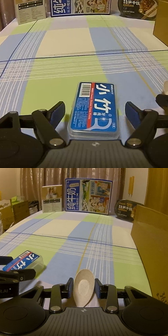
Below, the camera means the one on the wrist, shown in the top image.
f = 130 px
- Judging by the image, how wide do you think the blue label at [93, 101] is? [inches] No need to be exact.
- That'd be about 2 inches.
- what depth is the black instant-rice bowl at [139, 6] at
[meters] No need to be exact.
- Roughly 0.55 meters from the viewpoint.
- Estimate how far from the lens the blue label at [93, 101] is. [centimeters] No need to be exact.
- Its depth is about 15 centimeters.
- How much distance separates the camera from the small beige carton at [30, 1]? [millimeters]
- 445 millimeters.
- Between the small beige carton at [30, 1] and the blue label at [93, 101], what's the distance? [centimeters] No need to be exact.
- About 51 centimeters apart.
